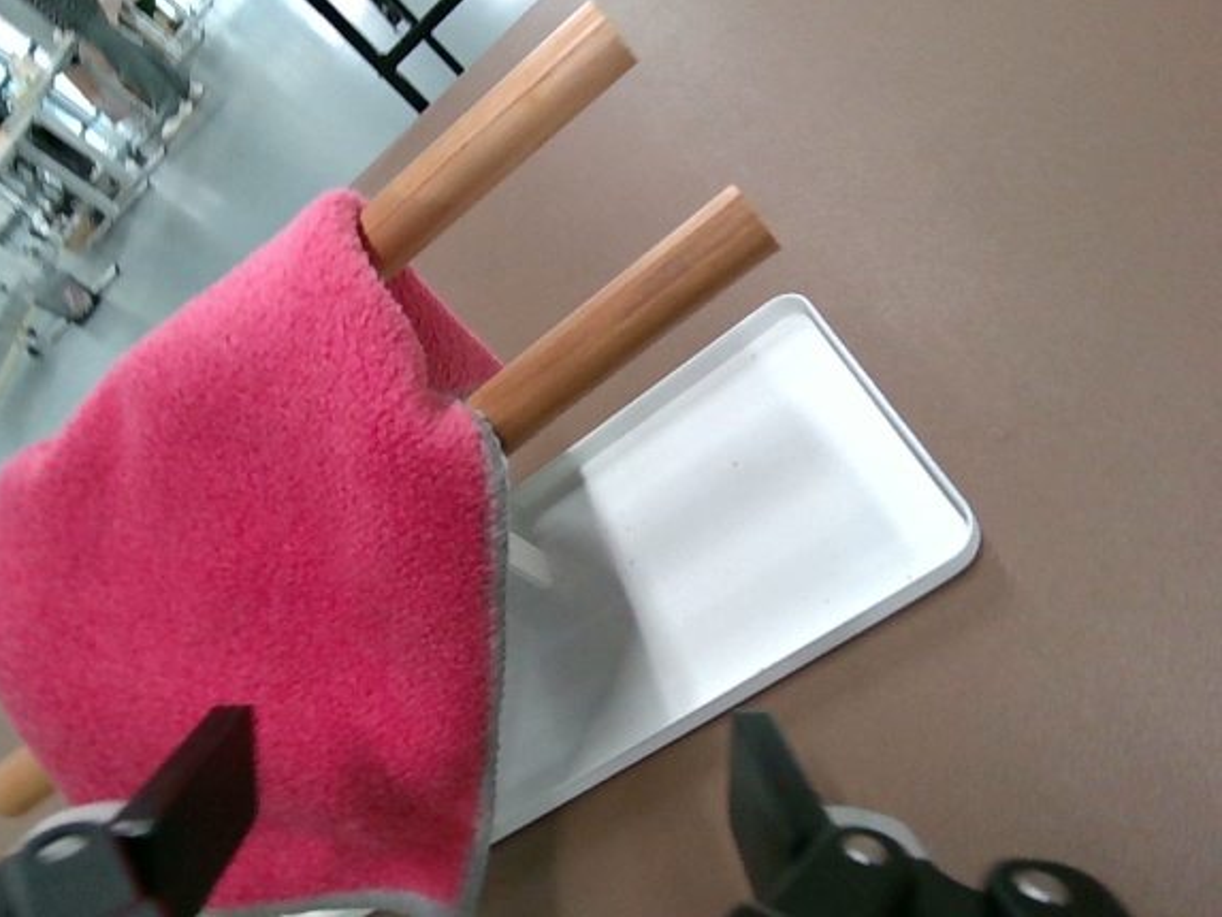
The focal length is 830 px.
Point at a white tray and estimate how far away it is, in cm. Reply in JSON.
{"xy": [756, 512], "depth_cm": 23.5}
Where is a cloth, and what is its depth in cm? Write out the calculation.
Location: (263, 523)
Edges: (109, 374), (487, 822)
Size in the image = √((487 - 109)² + (822 - 374)²) = 586 px
Actual size ≈ 13.1 cm
Distance from the camera = focal length · actual size / size in the image = 830 · 13.1 / 586 = 18.6 cm
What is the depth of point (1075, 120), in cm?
23.3
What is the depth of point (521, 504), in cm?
29.8
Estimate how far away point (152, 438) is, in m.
0.176
